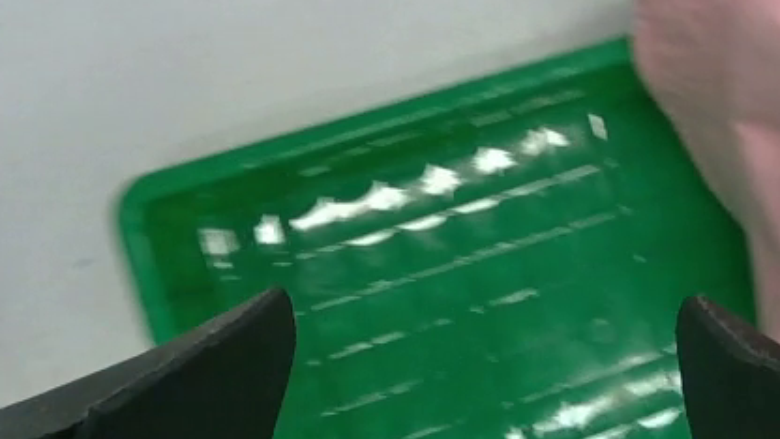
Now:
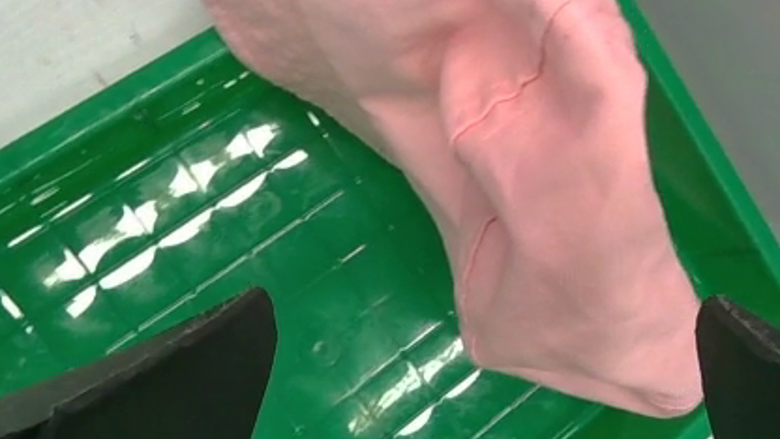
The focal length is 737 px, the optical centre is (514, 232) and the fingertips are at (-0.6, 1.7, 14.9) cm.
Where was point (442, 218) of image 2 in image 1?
[765, 239]
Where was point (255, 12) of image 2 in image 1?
[678, 31]
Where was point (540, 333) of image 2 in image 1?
out of view
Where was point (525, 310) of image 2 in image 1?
out of view
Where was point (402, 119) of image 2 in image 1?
[766, 145]
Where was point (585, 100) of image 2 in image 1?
out of view
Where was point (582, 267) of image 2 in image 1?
out of view
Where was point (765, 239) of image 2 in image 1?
out of view
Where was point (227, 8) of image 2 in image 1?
[652, 23]
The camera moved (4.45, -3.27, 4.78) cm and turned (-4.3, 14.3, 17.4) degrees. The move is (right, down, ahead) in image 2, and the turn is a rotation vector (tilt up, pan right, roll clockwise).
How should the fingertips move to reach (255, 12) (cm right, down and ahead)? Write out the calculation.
In image 1: (678, 31)
Lens distortion: small
With the camera's turn undone = (678, 31) rotated by (4.3, -14.3, -17.4) degrees = (419, -39)
Shift in x = 419 − 255 = 164 px
Pixels from centre = 419 − 514 = -95 px
Depth = (focal length × move right − pixels from centre × move ahead) ÷ shift = (737 × 4.45 − (-95) × 4.78) ÷ 164 = (3279.65 − (-454.1)) ÷ 164 = 3733.75 ÷ 164 = 22.8 cm
Right of the camera = (x − centre x) × depth ÷ focal length = (255 − 514) × 22.8 ÷ 737 = -8.0 cm
Down from the camera = (y − centre y) × depth ÷ focal length = (12 − 232) × 22.8 ÷ 737 = -6.8 cm
Offset = (right, down, depth) − fingertips = (-8.0, -6.8, 22.8) − (-0.6, 1.7, 14.9) = (-7.4, -8.5, 7.9) cm
Would the fingertips close on that exact spot? no
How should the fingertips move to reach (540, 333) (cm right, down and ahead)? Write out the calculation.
In image 1: out of view, so can't triangulate
Depth ≈ 19.7 cm
Right of the camera = (x − centre x) × depth ÷ focal length = (540 − 514) × 19.7 ÷ 737 = 0.7 cm
Down from the camera = (y − centre y) × depth ÷ focal length = (333 − 232) × 19.7 ÷ 737 = 2.7 cm
Offset = (right, down, depth) − fingertips = (0.7, 2.7, 19.7) − (-0.6, 1.7, 14.9) = (1.3, 1.0, 4.8) cm
Would the fingertips close on that exact spot? no
